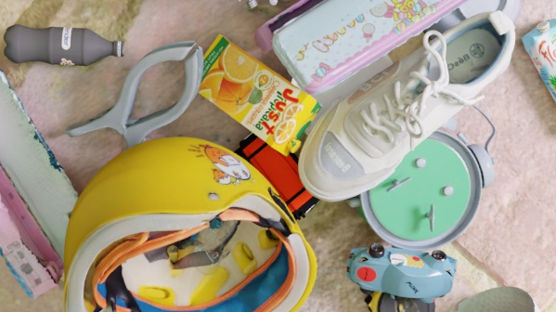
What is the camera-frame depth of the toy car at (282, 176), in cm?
84.8
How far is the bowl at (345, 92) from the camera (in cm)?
84.9
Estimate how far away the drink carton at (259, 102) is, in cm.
80.7
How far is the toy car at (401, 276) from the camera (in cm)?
83.8
